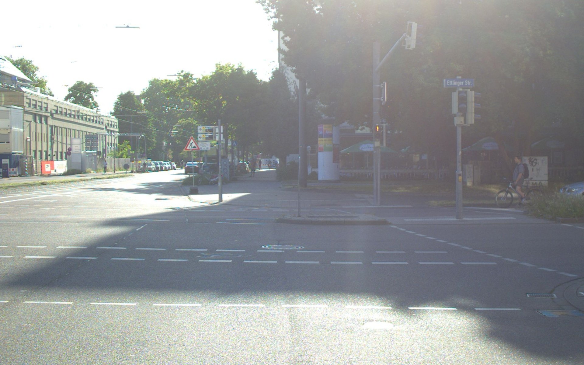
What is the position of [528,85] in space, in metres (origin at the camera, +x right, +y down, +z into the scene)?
(9.86, -3.84, 43.16)

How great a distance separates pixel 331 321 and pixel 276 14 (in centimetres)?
4278

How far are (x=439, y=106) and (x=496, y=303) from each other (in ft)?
119

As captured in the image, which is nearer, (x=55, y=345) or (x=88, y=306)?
(x=55, y=345)

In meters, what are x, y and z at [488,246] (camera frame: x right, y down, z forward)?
(3.69, 1.25, 19.38)

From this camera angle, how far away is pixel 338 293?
41.8 feet

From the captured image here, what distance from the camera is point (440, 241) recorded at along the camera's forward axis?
20078mm

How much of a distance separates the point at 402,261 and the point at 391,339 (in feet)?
24.1

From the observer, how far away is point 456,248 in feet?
61.9

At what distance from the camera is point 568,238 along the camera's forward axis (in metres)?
20.8

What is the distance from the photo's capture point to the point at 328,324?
33.7 ft

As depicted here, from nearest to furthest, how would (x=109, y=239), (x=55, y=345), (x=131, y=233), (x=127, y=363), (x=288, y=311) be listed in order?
(x=127, y=363), (x=55, y=345), (x=288, y=311), (x=109, y=239), (x=131, y=233)

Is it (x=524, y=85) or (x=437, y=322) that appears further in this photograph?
(x=524, y=85)

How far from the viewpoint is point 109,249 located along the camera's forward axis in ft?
59.0

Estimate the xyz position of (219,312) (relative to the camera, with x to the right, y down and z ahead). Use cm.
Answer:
(-75, 141, 1106)

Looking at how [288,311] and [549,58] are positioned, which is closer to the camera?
[288,311]

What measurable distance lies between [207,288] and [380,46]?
3257cm

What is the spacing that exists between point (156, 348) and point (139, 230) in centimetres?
1399

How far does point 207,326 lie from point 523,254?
9372 millimetres

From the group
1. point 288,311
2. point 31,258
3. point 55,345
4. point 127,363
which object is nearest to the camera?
point 127,363

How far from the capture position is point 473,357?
8741 mm

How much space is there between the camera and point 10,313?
10639 mm

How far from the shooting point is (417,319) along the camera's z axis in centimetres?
1087
